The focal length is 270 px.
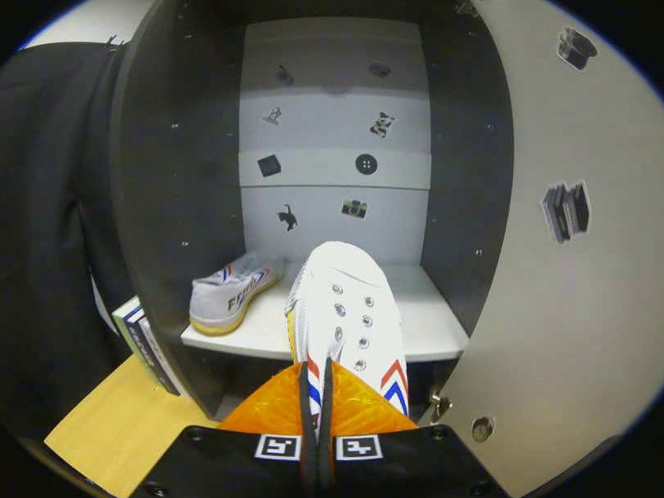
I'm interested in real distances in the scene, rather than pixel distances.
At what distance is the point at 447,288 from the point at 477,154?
20.8cm

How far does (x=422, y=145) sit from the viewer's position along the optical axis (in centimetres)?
41.1

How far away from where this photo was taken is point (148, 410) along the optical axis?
35.3 cm

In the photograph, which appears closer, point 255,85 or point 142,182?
point 142,182

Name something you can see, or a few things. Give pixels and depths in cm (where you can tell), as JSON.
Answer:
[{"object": "held shoe", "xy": [349, 313]}, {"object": "open shoe cabinet", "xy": [176, 174], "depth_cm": 25.5}]

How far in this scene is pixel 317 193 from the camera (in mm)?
449

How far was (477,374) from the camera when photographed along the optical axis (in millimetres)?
205

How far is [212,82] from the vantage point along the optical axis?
0.29m

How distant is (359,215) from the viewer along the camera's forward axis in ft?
1.52

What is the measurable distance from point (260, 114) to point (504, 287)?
0.45 m

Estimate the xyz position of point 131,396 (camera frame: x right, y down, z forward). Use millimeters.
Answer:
(-445, 373, 376)

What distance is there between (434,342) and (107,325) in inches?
36.11

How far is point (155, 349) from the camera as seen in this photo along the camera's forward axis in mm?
343

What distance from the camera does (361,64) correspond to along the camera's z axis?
357mm

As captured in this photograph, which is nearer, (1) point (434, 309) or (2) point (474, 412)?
(2) point (474, 412)

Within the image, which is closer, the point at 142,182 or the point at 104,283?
the point at 142,182

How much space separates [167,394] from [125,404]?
120 millimetres

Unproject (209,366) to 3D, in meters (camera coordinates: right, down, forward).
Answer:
(-0.174, 0.193, 0.319)
